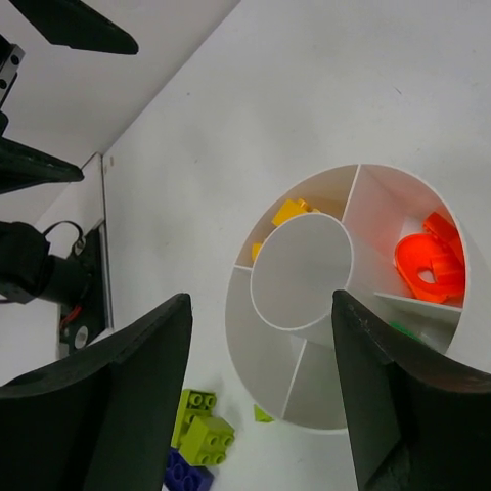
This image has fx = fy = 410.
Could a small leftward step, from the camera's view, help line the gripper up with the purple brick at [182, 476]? yes
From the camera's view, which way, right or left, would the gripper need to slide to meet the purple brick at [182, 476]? left
